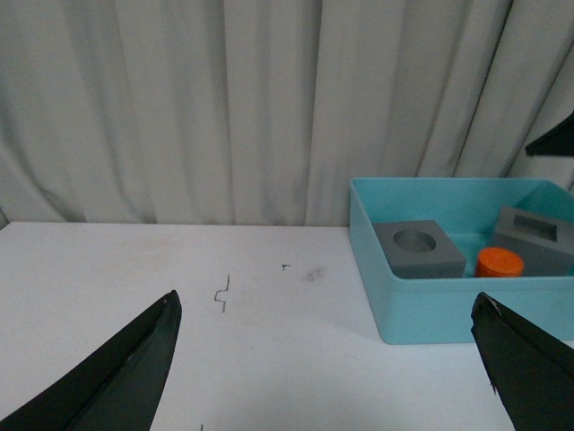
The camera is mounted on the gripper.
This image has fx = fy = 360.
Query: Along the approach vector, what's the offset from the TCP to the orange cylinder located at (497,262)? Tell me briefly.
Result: 10.4 in.
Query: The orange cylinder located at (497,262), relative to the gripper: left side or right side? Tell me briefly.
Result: Pretty sure it's right.
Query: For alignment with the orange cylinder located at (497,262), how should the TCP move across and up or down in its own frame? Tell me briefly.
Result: Shift 9.5 in to the right and 7.3 in down.
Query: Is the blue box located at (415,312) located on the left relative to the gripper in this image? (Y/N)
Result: N
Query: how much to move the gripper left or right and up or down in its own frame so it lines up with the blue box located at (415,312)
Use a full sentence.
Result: It's 4.9 in to the right and 7.6 in down in the gripper's frame.
